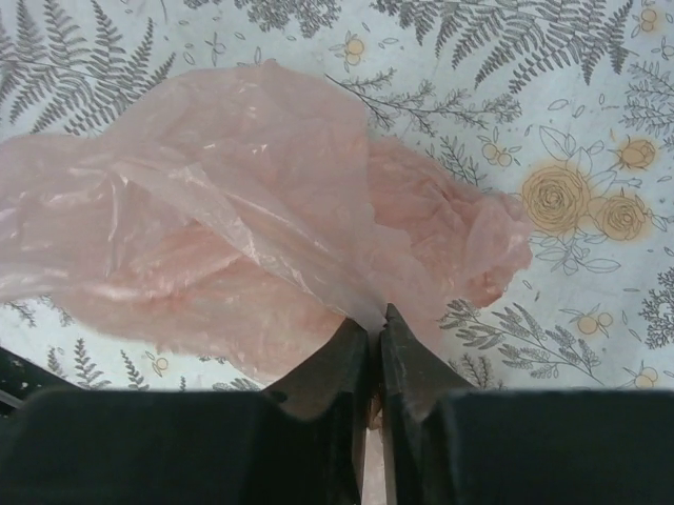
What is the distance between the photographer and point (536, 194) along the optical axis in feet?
0.866

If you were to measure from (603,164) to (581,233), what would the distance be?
0.043 metres

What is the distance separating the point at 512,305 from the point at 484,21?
0.174 metres

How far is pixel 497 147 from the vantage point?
26.8cm

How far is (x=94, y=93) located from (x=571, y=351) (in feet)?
1.115

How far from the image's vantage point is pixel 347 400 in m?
0.078

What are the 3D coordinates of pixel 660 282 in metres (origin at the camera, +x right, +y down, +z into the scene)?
(0.192, 0.018, 0.252)

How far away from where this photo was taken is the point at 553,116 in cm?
26.4

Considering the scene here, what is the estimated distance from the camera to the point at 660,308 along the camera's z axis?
0.252 meters

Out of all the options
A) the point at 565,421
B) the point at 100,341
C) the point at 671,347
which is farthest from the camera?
the point at 100,341

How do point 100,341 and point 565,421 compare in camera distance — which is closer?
point 565,421

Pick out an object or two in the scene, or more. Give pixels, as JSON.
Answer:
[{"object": "bag", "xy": [243, 210]}]

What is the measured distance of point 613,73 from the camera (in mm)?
259

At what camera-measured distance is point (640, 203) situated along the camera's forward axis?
255mm

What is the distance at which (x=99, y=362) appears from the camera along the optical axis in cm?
30.1

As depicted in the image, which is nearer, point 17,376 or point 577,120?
point 577,120

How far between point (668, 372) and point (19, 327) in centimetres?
40.5

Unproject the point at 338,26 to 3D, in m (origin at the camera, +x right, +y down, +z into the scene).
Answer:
(0.001, -0.140, 0.284)
